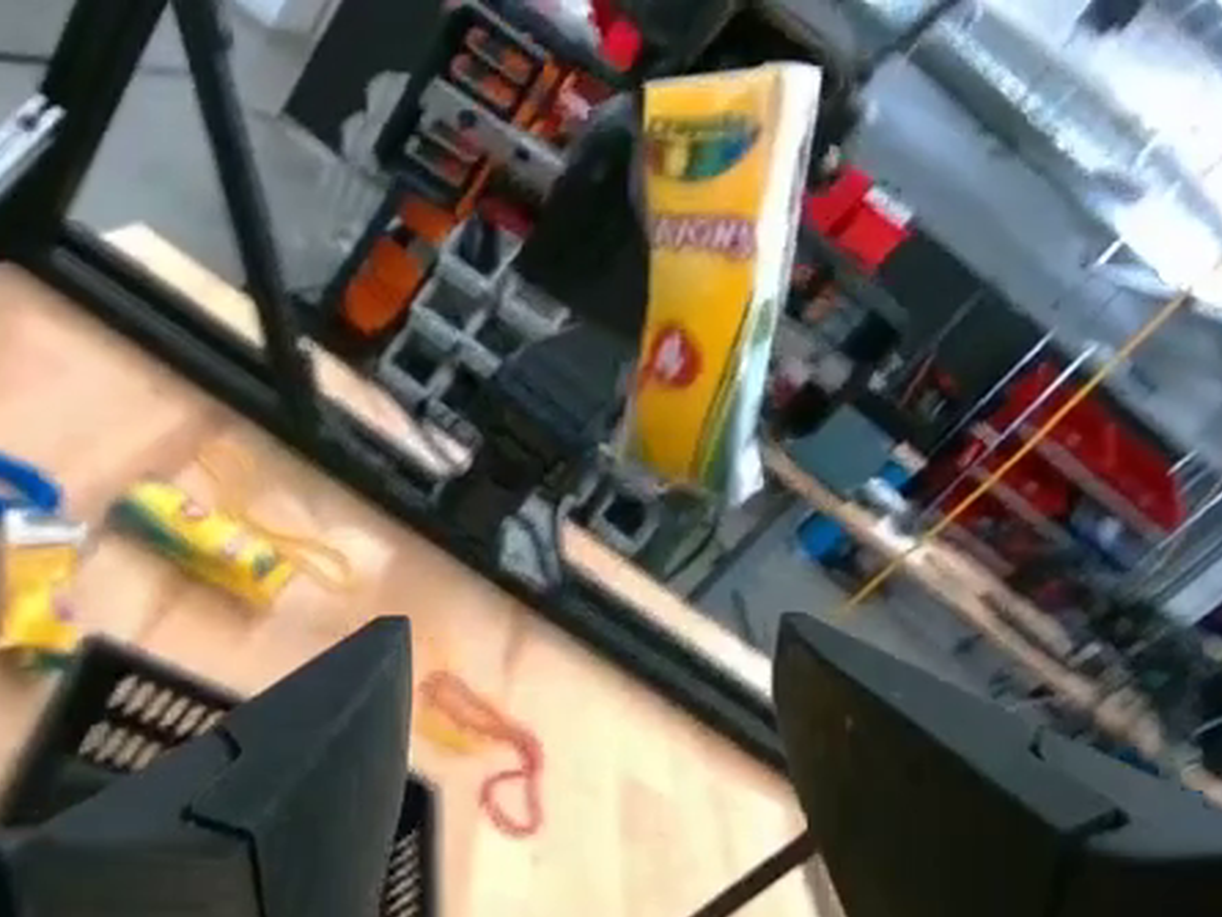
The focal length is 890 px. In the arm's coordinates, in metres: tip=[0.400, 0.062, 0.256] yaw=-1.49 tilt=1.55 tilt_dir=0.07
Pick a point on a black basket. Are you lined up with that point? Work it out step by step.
Black basket: at (130, 709)
Spot straight below the gripper: below the image
Gap right in the image ≈ -0.047 m
Gap up in the image ≈ 0.187 m
Image right, in the arm's axes = (cos(yaw), sin(yaw)) = (cos(-1.49), sin(-1.49)) = (0.081, -0.997)
Image up, in the arm's axes = (-sin(yaw), cos(yaw)) = (0.997, 0.081)
Move = gap right × image right + gap up × image up = -0.047 × (0.081, -0.997) + 0.187 × (0.997, 0.081) = (0.183, 0.062) m
Target = tip + move = (0.400, 0.062) + (0.183, 0.062) = (0.583, 0.124) m
Distance to move = √(0.183² + 0.062²) = 0.193 m
Lined up (within 0.02 m)? 0.193 ≥ 0.02, so no
